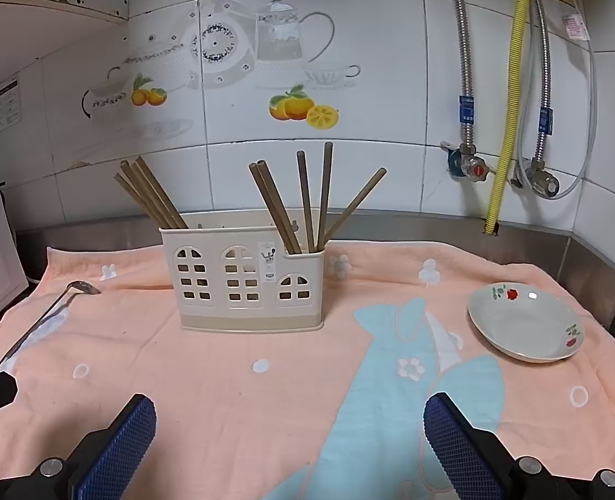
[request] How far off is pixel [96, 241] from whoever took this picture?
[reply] 53.1 cm.
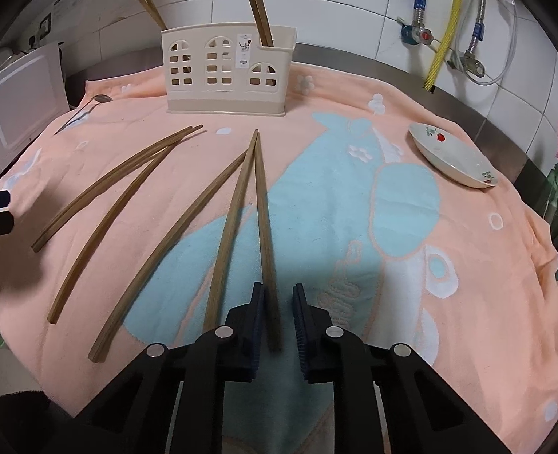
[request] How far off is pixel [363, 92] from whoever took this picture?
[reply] 35.1 cm.
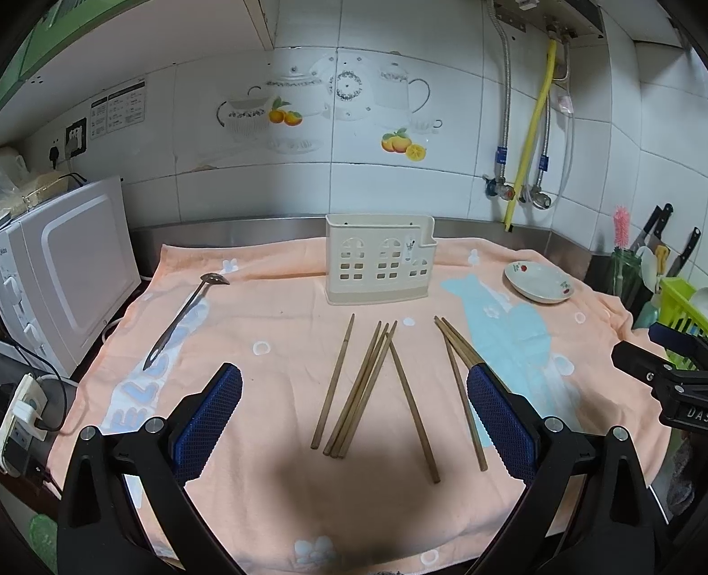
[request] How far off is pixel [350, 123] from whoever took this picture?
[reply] 47.8 cm.
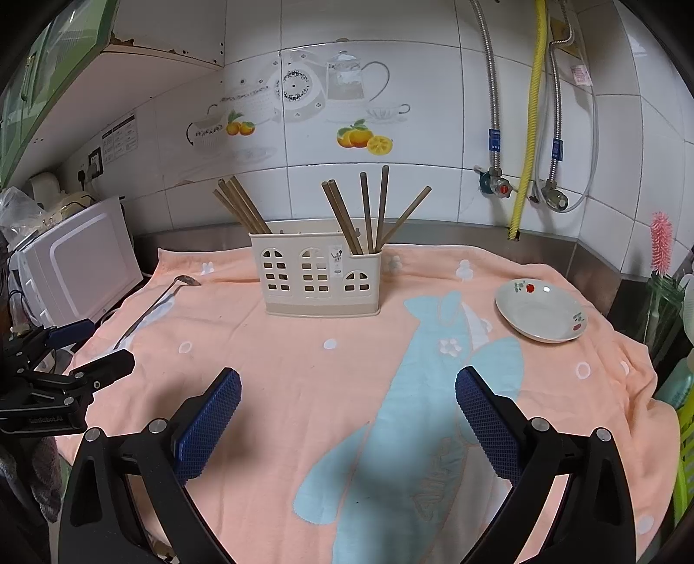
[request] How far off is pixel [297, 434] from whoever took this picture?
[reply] 25.7 cm.
